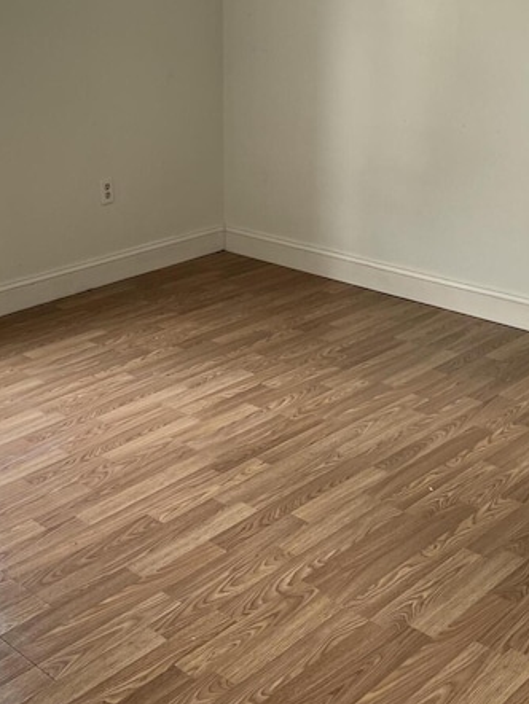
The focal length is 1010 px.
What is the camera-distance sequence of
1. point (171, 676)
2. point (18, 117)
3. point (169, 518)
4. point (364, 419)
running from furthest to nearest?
point (18, 117) > point (364, 419) > point (169, 518) > point (171, 676)

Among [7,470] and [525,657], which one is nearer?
[525,657]

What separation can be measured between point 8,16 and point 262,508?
2220 mm

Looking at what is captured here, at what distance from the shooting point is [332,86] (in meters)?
4.36

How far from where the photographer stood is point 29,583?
246cm

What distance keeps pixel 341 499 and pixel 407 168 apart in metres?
1.84

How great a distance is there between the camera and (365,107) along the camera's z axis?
14.0 ft

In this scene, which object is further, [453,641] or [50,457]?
[50,457]

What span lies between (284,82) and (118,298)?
1.25 meters

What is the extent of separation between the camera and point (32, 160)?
4.05 meters

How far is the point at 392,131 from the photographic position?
4217mm

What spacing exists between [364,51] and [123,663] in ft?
9.36

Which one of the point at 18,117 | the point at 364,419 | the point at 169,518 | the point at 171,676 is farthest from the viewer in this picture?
the point at 18,117

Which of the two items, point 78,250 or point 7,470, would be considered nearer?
point 7,470

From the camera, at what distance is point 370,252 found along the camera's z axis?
4474 millimetres

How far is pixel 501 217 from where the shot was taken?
3997 mm

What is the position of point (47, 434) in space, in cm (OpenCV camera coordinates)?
(-68, 26, 318)

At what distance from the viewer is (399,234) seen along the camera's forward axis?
435cm

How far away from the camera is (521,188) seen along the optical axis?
3904 millimetres

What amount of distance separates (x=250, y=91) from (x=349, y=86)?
1.89 feet

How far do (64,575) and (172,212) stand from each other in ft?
8.37

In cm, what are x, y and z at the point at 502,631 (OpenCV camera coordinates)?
(51, 60, 235)

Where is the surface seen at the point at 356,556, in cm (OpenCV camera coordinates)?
(22, 50, 260)
